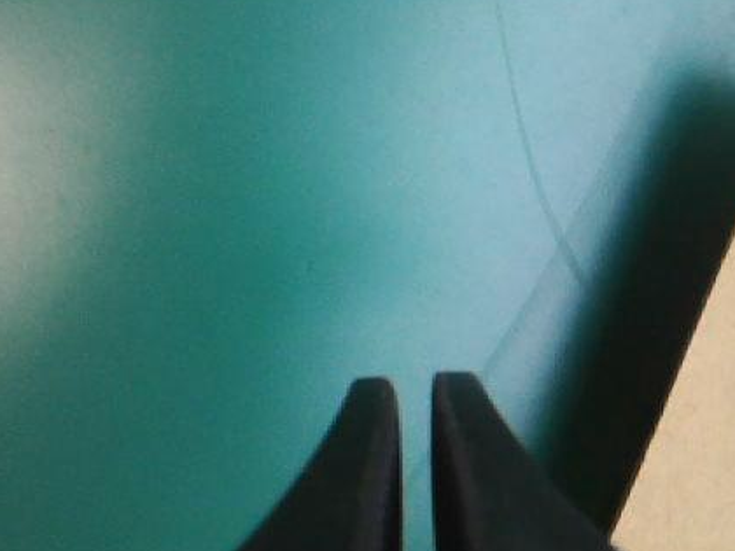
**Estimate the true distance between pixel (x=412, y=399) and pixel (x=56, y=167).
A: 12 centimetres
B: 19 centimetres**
A

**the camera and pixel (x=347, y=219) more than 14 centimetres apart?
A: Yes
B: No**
A

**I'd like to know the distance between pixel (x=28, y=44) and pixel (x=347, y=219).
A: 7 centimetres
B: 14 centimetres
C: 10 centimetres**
C

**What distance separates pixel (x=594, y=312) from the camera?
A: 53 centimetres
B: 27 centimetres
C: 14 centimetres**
B

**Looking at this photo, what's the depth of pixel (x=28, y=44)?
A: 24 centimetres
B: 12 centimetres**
A

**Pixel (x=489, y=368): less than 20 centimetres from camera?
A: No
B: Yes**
A

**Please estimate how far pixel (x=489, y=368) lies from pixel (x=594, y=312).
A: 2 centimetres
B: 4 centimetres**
B

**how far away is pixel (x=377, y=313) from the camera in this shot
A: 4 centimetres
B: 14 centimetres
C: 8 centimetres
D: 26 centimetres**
D

